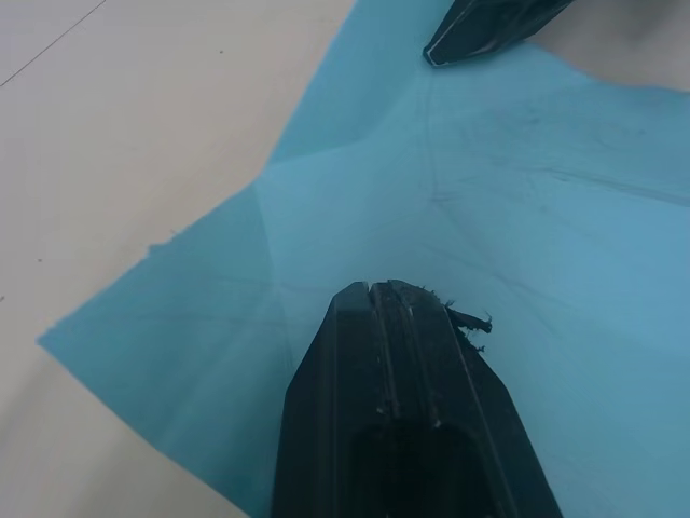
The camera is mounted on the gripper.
Question: Tell me: the spot at pixel (301,315) or the spot at pixel (536,110), which is nearer the camera?
[1] the spot at pixel (301,315)
[2] the spot at pixel (536,110)
Answer: 1

Question: what depth is the spot at pixel (521,177) at
[1] 113 millimeters
[2] 234 millimeters
[3] 485 millimeters
Answer: 1

Question: What's the camera depth reading for the spot at pixel (272,323)?
[1] 201 millimeters
[2] 96 millimeters
[3] 877 millimeters
[4] 419 millimeters
Answer: 2

Question: How far does the camera sit from the spot at pixel (501,267)?
[1] 100 millimeters
[2] 42 millimeters
[3] 27 millimeters
[4] 65 millimeters
Answer: 1

Question: The spot at pixel (458,175) — depth?
[1] 253 millimeters
[2] 118 millimeters
Answer: 2

Question: does the camera sit more than 180 millimeters from the spot at pixel (276,251)
[1] Yes
[2] No
Answer: 2

Question: In the actual world, the spot at pixel (501,267) is how far from the spot at pixel (301,315)?
[1] 32 millimeters
[2] 14 millimeters
[3] 21 millimeters
[4] 48 millimeters
Answer: 4

